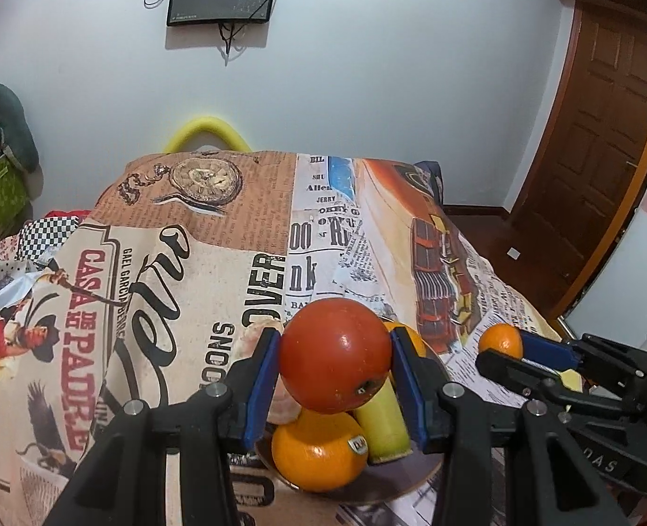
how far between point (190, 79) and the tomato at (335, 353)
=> Roughly 1230 mm.
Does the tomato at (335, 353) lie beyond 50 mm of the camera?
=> Yes.
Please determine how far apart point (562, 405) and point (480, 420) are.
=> Roughly 76 mm.
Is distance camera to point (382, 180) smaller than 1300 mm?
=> Yes.
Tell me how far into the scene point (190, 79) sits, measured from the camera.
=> Roughly 899 mm.
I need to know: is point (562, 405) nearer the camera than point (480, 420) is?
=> No.
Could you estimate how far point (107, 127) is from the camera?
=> Roughly 874 mm.
